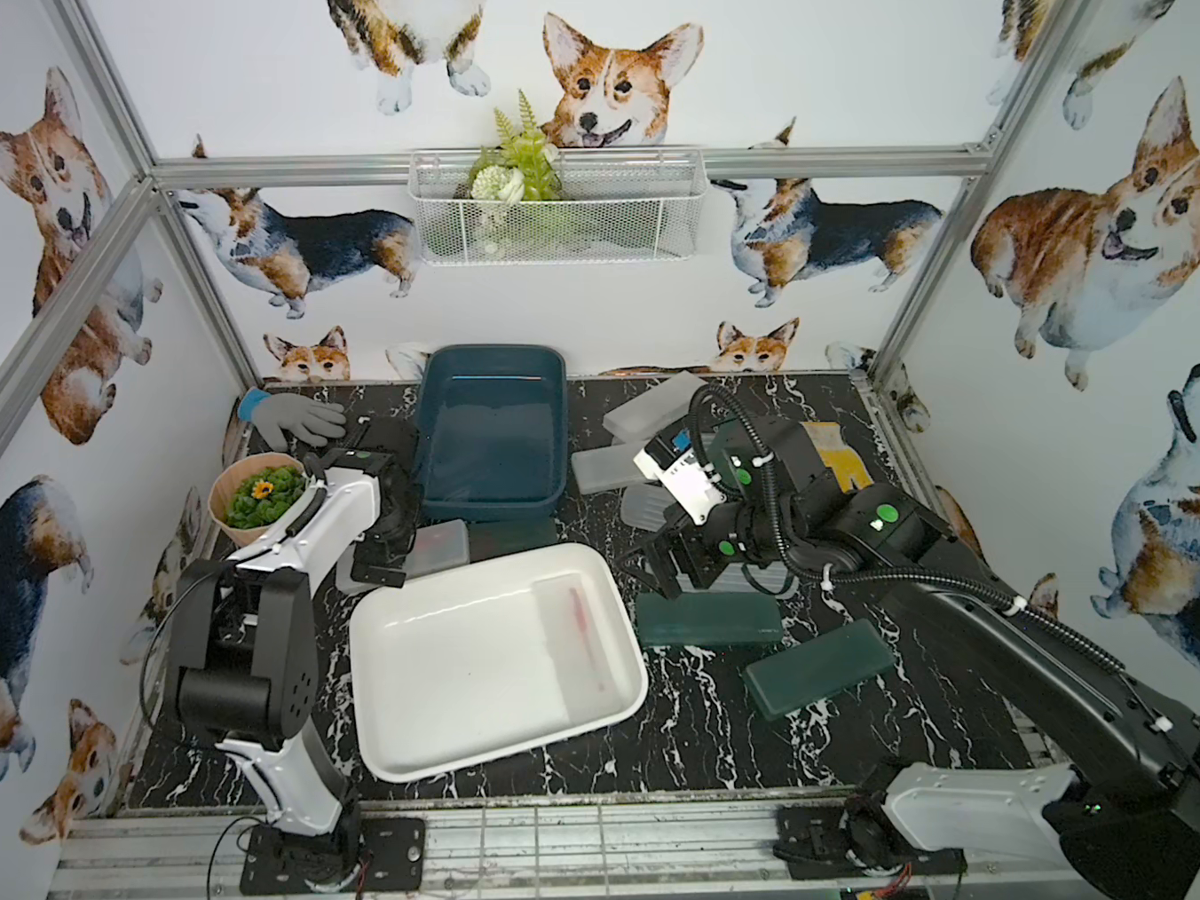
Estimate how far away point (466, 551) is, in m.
0.951
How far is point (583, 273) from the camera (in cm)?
112.1
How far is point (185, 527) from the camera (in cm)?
104.6
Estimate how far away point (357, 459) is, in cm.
69.2
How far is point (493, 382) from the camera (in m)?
1.234
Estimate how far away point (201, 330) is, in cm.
112.4
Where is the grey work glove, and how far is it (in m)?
(280, 415), 1.185 m
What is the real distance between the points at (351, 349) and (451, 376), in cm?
20.3
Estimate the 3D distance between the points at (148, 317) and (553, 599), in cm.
69.6
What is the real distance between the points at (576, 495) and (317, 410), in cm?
48.9
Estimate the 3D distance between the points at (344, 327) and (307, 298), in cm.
8.8
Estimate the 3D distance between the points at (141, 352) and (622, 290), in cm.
74.6
